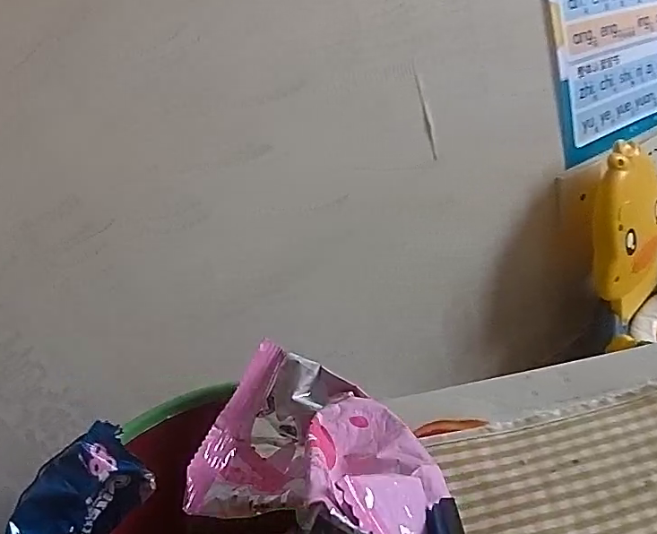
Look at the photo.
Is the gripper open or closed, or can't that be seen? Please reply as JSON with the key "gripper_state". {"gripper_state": "cannot be seen clearly"}
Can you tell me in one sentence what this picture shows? Crumpled pink and dark blue wrappers are at a red container with a green rim, beside a surface with a checked cloth, a yellow duck-like figure and a letter chart against a pale wall.
Would the pink foil wrapper seen at (322, 469) be farther from the viewpoint than the blue wrapper seen at (80, 495)? nope
As seen in the photo, which lies farther from the camera: the yellow duck toy seen at (631, 236) or point (245, 308)? Tell me briefly. Probably the yellow duck toy seen at (631, 236).
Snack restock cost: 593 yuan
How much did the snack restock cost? 593 yuan
